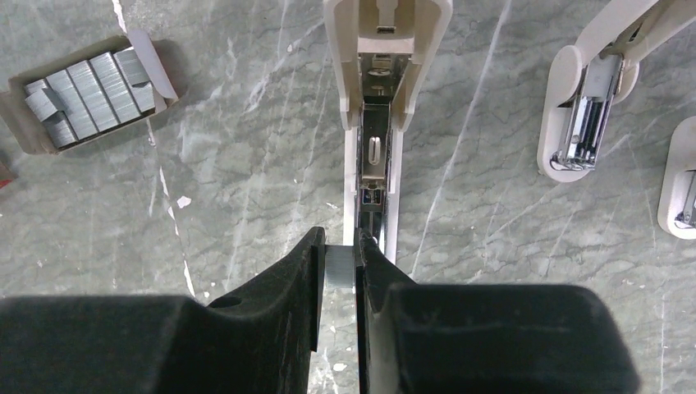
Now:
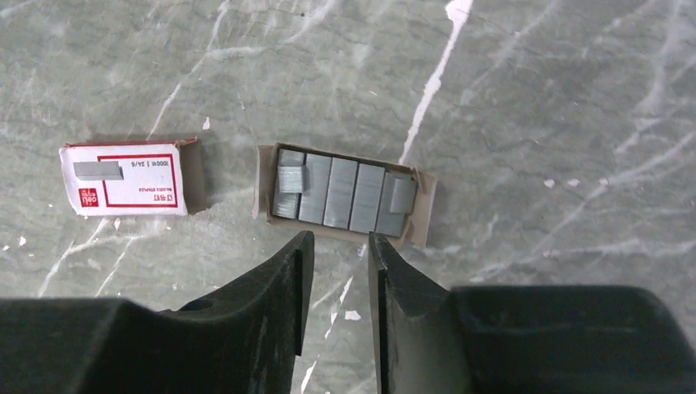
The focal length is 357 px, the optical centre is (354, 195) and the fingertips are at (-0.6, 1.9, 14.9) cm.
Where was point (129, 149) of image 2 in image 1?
out of view
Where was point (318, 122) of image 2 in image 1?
[44, 48]
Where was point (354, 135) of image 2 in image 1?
[78, 42]
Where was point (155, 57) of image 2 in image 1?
out of view
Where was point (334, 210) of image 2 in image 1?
[99, 113]
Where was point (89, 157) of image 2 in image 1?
out of view
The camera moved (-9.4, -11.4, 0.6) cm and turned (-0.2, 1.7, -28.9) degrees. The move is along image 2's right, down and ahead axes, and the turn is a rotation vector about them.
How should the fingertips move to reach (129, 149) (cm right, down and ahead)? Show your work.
Same point in image 1: out of view, so can't triangulate
Depth: about 17.7 cm
Right of the camera = (x - centre x) * depth / focal length = (129 - 354) * 17.7 / 357 = -11.2 cm
Down from the camera = (y - centre y) * depth / focal length = (149 - 195) * 17.7 / 357 = -2.3 cm
Offset = (right, down, depth) - fingertips = (-11.2, -2.3, 17.7) - (-0.6, 1.9, 14.9) = (-10.6, -4.2, 2.8) cm
Between the fingers? no
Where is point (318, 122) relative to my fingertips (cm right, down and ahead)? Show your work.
Same point in image 1: (44, 48)
Lens distortion: small
With the camera's turn undone = (44, 48) rotated by (0.2, -1.7, 28.9) degrees = (139, -94)
Disparity in y = -94 - 122 = -216 px
Pixels from centre = -94 - 195 = -289 px
Depth = (focal length * move down - pixels from centre * move ahead) / disparity = (357 * (-11.4) - (-289) * 0.6) / (-216) = (-4069.8 - (-173.4)) / (-216) = -3896.4 / (-216) = 18.0 cm
Right of the camera = (x - centre x) * depth / focal length = (318 - 354) * 18.0 / 357 = -1.8 cm
Down from the camera = (y - centre y) * depth / focal length = (122 - 195) * 18.0 / 357 = -3.7 cm
Offset = (right, down, depth) - fingertips = (-1.8, -3.7, 18.0) - (-0.6, 1.9, 14.9) = (-1.2, -5.6, 3.1) cm
Between the fingers? no
